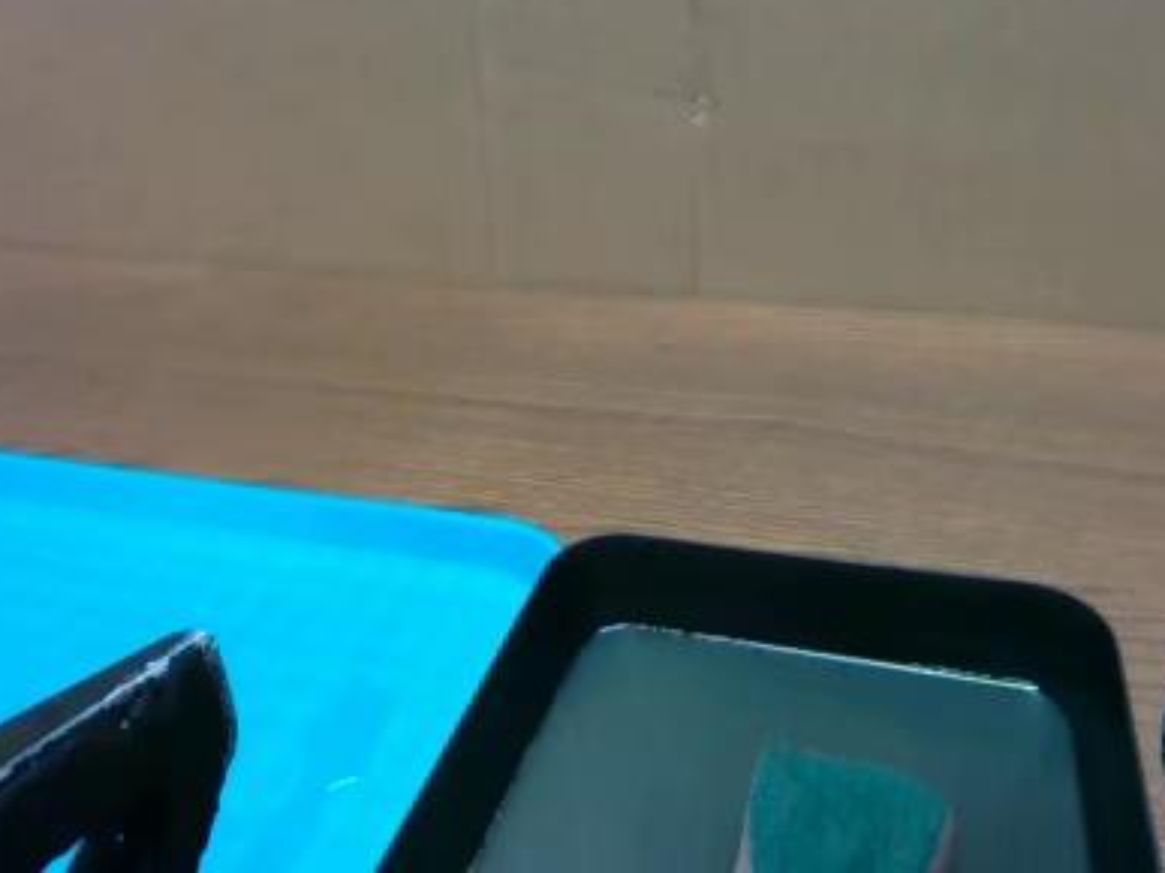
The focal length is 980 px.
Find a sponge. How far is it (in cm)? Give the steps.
Location: (844, 817)
Opposite edges: (748, 808), (946, 808)
Size in pixels = 946 - 748 = 198 px
True size ≈ 5.2 cm
Distance = focal length · true size / size in pixels = 980 · 5.2 / 198 = 25.7 cm
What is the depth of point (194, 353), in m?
0.600
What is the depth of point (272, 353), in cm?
59.6
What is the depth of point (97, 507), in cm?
44.7
